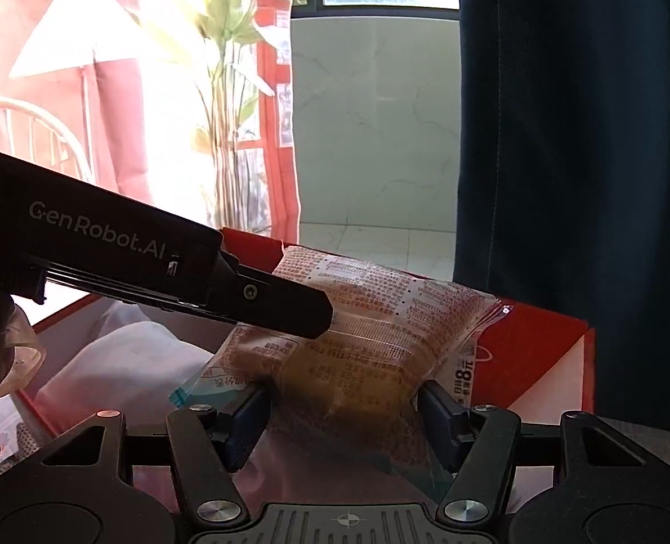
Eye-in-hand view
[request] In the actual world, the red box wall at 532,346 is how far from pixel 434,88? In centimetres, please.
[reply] 171.2
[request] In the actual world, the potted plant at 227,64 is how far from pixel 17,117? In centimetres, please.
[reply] 42.1
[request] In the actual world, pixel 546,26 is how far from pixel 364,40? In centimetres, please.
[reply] 167.0
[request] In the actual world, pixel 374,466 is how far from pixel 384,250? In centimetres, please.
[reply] 172.3
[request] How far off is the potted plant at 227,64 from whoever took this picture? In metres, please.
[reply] 0.724
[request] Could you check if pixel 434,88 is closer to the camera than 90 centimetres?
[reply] no
